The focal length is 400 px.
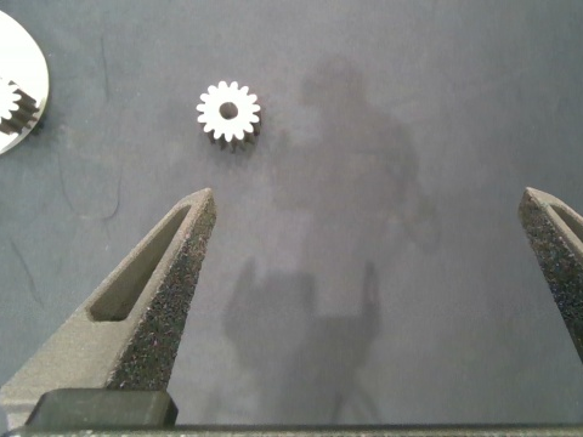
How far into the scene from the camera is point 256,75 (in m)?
0.36

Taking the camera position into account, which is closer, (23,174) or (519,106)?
(23,174)

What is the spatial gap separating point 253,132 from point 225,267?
0.12m

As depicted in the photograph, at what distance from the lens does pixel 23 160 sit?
0.35 m

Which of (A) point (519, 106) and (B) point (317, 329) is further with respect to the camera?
(A) point (519, 106)

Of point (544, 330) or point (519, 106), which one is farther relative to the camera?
point (519, 106)

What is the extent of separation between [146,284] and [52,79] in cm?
34.0

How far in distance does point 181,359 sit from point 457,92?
1.139 ft

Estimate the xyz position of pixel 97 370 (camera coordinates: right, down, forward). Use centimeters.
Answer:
(-3.3, 2.6, 7.0)

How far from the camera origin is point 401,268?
13.68 inches

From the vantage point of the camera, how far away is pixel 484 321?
1.132 ft

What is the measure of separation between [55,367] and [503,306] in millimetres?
368

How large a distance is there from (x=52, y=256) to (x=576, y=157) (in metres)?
0.49

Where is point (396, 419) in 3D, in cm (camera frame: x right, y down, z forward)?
(9.2, 17.5, 33.4)

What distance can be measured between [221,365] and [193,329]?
3.8cm

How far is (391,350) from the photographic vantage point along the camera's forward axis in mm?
340

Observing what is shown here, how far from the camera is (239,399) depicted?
332 millimetres

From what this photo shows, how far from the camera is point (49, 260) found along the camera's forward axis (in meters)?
0.34

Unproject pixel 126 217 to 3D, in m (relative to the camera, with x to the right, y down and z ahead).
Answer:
(-0.136, -0.001, 0.344)

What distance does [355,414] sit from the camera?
333 millimetres

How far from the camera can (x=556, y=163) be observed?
36.4 centimetres
